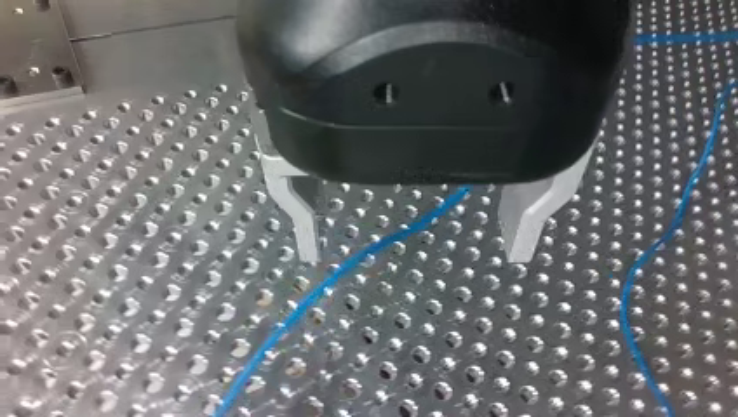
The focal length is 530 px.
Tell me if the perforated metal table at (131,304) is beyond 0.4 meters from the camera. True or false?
false
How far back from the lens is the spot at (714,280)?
Estimated at 33.0 centimeters.
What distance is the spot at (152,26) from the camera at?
I'd say 36.7 centimeters.
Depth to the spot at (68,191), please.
Looks like 28.5 centimeters.
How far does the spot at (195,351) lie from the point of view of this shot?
Roughly 25.0 centimeters.
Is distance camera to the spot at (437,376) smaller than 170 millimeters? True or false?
false
